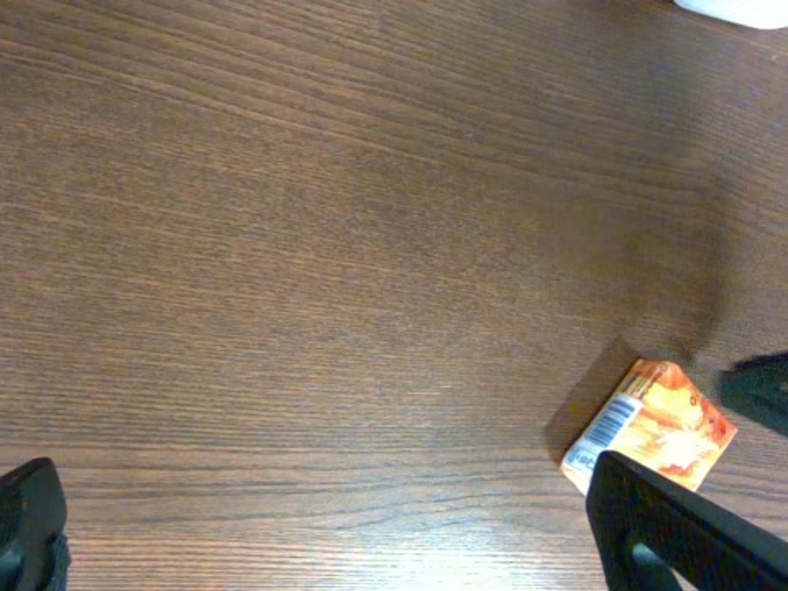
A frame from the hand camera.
<question>Exercise: find the lateral displacement from the fingertips to the orange packet. Give it in meters. Use signs: + is left.</question>
<answer>-0.156</answer>
<question>How far forward until the jaws are level with the orange packet (meters)?</question>
<answer>0.126</answer>
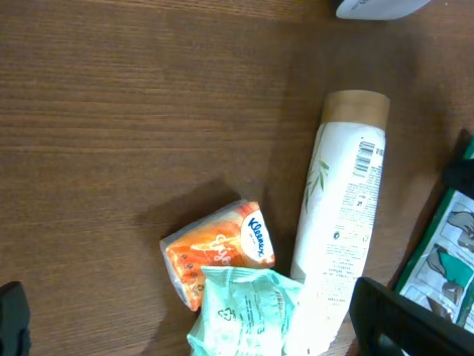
<question>Exercise: find the lateral displacement from the fingertips to the packet at column 241, row 328. Give it in meters. Positive means left.</question>
<answer>-0.033</answer>
<question>How far forward until the jaws are level with the orange pack (meters)?</question>
<answer>0.115</answer>
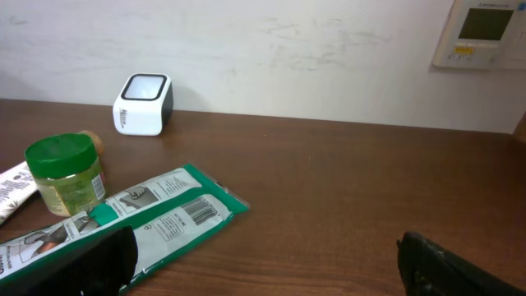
<question>Exercise: find the lateral displacement from the fingertips to the green-lidded jar. Give it in meters. Positive means left.</question>
<answer>0.217</answer>
<question>How far forward until the jaws are level with the green-lidded jar (meters)?</question>
<answer>0.183</answer>
